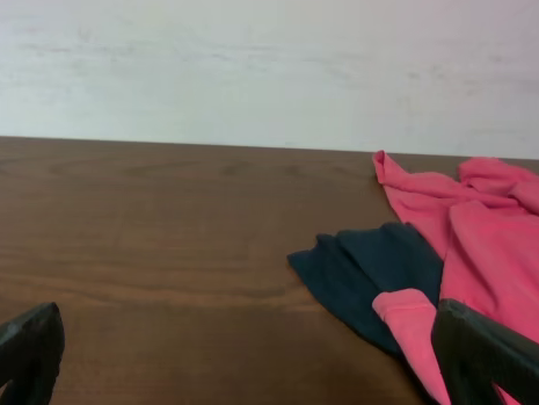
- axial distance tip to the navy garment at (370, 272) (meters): 0.207
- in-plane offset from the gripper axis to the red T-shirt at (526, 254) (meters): 0.246 to the right, then 0.112 down
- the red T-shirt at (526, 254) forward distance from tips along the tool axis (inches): 8.1
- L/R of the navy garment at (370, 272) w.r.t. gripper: right
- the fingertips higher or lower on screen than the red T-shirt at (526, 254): lower
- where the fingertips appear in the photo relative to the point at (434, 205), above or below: below
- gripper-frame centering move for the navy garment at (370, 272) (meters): 0.111 to the right, then 0.132 down
